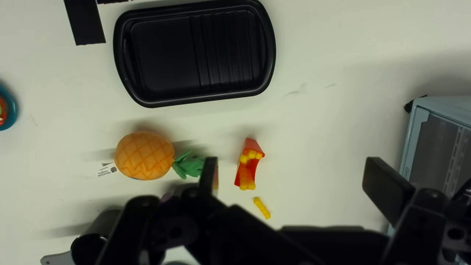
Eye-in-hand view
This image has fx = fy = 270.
Operator: How wide should I open the fingers to get around the plush pineapple at (144, 156)?
(A) 149 mm (B) 95 mm
Robot: (B)
Operator: Quick one: depth of the plush pineapple at (144, 156)?
(A) 441 mm (B) 1164 mm (C) 716 mm
Robot: (A)
